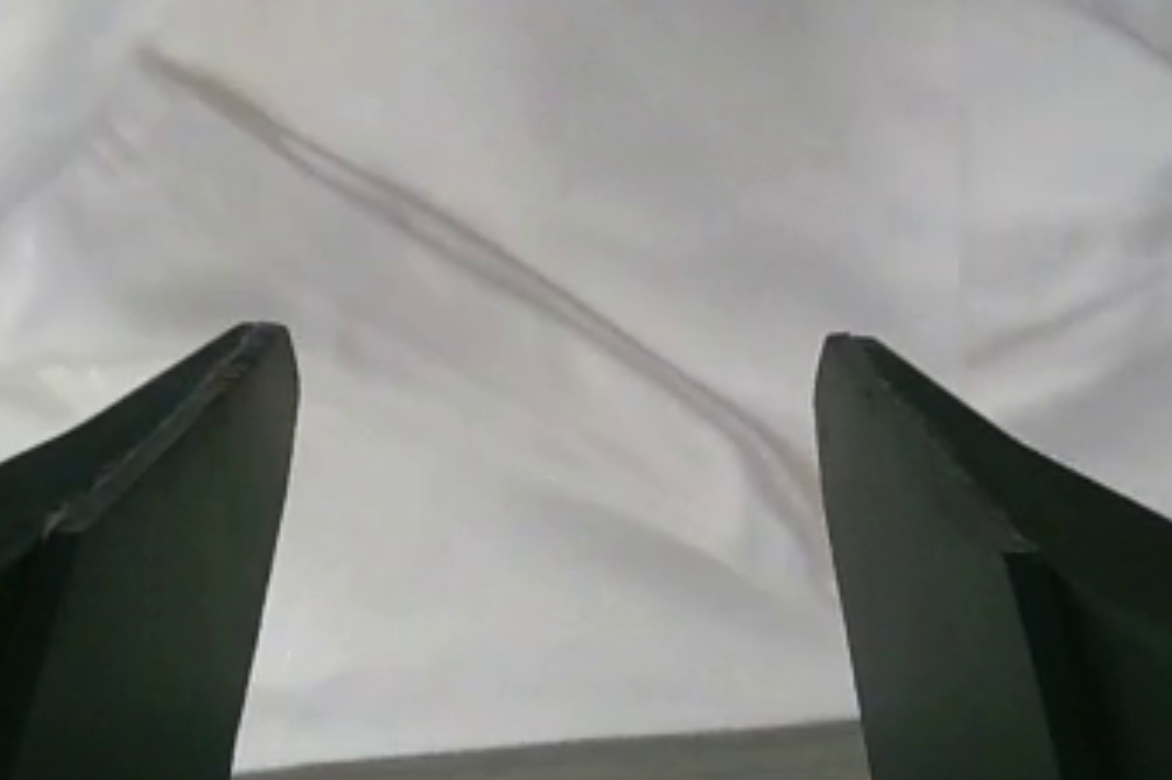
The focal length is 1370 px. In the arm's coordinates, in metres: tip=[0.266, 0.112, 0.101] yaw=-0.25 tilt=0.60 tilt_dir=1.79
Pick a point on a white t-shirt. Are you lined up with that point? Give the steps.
White t-shirt: at (568, 64)
Where the gripper would land if lowered straight down: (718, 136)
Gap right in the picture ≈ -0.026 m
Gap up in the picture ≈ 0.011 m
Picture right, in the arm's axes = (cos(yaw), sin(yaw)) = (cos(-0.25), sin(-0.25)) = (0.969, -0.247)
Picture up, in the arm's axes = (-sin(yaw), cos(yaw)) = (0.247, 0.969)
Move = gap right · picture right + gap up · picture up = -0.026 · (0.969, -0.247) + 0.011 · (0.247, 0.969) = (-0.022, 0.017) m
Goal = tip + move = (0.266, 0.112) + (-0.022, 0.017) = (0.244, 0.129) m
Distance to move = √((-0.022)² + 0.017²) = 0.028 m
Lined up (within 0.02 m)? 0.028 ≥ 0.02, so no
